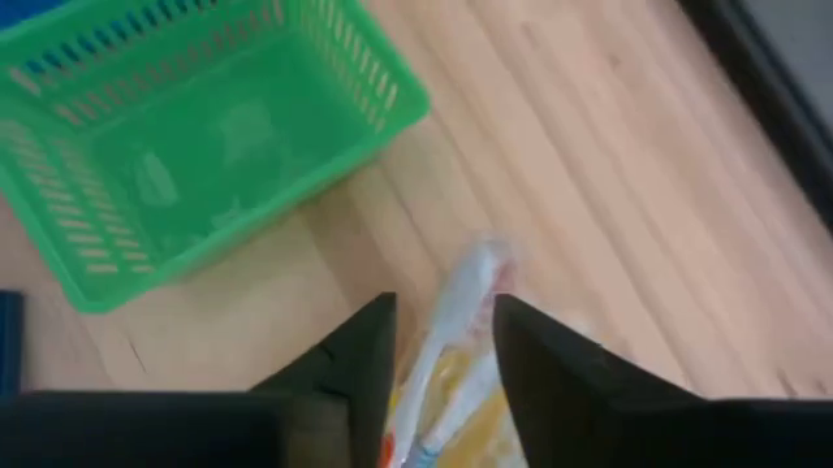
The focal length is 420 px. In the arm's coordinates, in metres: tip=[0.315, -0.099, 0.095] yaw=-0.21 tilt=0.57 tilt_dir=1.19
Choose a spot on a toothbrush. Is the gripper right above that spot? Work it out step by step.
Toothbrush: at (458, 323)
Spot straight below the gripper: (411, 315)
Gap right in the picture ≈ 0.023 m
Gap up in the picture ≈ -0.004 m
Picture right, in the arm's axes = (cos(yaw), sin(yaw)) = (cos(-0.21), sin(-0.21)) = (0.978, -0.208)
Picture up, in the arm's axes = (-sin(yaw), cos(yaw)) = (0.208, 0.978)
Move = gap right · picture right + gap up · picture up = 0.023 · (0.978, -0.208) + (-0.004) · (0.208, 0.978) = (0.022, -0.009) m
New position = tip + move = (0.315, -0.099) + (0.022, -0.009) = (0.337, -0.108) m
Length of the move = √(0.022² + (-0.009)²) = 0.024 m
Lined up (within 0.02 m)? 0.024 ≥ 0.02, so no
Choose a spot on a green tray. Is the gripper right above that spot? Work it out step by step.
Green tray: at (195, 108)
Spot straight below the gripper: (411, 315)
Gap right in the picture ≈ -0.113 m
Gap up in the picture ≈ 0.104 m
Picture right, in the arm's axes = (cos(yaw), sin(yaw)) = (cos(-0.21), sin(-0.21)) = (0.978, -0.208)
Picture up, in the arm's axes = (-sin(yaw), cos(yaw)) = (0.208, 0.978)
Move = gap right · picture right + gap up · picture up = -0.113 · (0.978, -0.208) + 0.104 · (0.208, 0.978) = (-0.089, 0.125) m
New position = tip + move = (0.315, -0.099) + (-0.089, 0.125) = (0.226, 0.026) m
Length of the move = √((-0.089)² + 0.125²) = 0.153 m
Lined up (within 0.02 m)? 0.153 ≥ 0.02, so no
